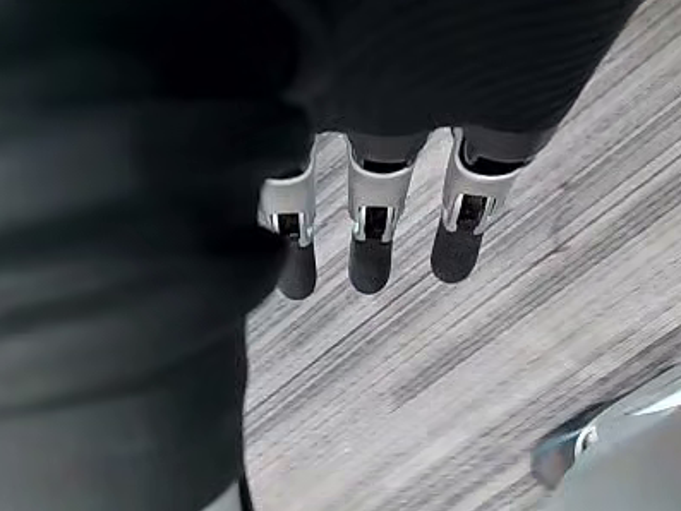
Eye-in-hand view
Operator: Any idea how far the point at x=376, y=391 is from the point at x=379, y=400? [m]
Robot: 0.010 m
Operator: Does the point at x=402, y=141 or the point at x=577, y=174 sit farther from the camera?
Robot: the point at x=577, y=174
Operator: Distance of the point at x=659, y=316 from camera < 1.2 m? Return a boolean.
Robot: true
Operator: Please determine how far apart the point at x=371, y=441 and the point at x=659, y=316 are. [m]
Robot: 0.318 m
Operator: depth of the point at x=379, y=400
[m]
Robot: 0.566 m
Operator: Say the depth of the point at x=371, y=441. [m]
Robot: 0.562 m
